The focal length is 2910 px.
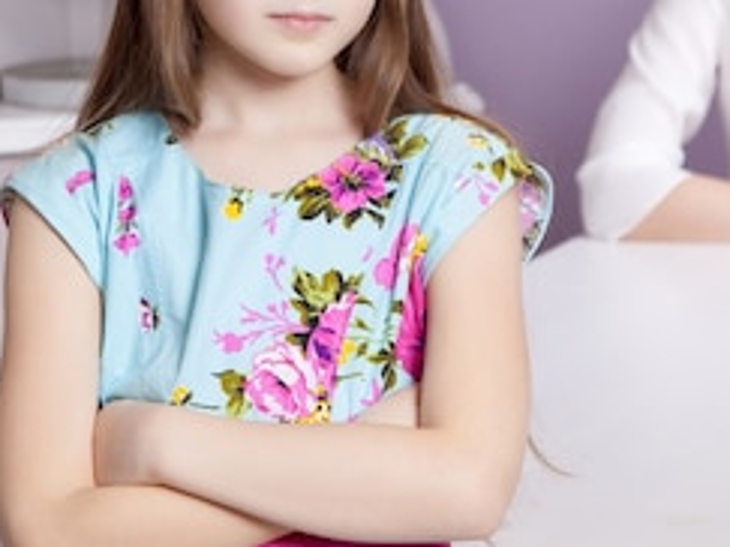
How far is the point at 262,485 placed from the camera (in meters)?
1.42

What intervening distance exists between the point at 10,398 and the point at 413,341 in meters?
0.21

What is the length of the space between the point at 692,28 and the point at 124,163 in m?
1.65

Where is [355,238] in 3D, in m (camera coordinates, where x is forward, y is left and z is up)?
(1.49, 0.00, 0.02)

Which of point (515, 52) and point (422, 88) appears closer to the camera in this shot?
point (422, 88)

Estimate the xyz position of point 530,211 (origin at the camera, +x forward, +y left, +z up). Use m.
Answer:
(1.56, -0.09, 0.03)

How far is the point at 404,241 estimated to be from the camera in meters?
1.49

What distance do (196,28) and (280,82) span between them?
5 centimetres

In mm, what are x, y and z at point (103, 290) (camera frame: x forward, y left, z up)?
(1493, 134, -8)

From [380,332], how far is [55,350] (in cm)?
16

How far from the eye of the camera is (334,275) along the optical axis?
148 centimetres

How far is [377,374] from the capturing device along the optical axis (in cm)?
148

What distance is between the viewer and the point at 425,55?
156 centimetres

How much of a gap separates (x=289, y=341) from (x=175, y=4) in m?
0.18

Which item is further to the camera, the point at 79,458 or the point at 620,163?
the point at 620,163

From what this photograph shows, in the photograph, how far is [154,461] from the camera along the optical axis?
56.0 inches

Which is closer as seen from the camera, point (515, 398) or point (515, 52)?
point (515, 398)

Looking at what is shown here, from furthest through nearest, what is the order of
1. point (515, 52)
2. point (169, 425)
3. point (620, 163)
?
point (515, 52)
point (620, 163)
point (169, 425)

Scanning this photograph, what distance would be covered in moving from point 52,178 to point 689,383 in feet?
2.79

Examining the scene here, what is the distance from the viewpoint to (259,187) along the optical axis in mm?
1507

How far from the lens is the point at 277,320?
1476 millimetres

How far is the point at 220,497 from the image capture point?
4.67 ft

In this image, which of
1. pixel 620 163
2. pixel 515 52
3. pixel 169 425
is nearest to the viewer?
pixel 169 425
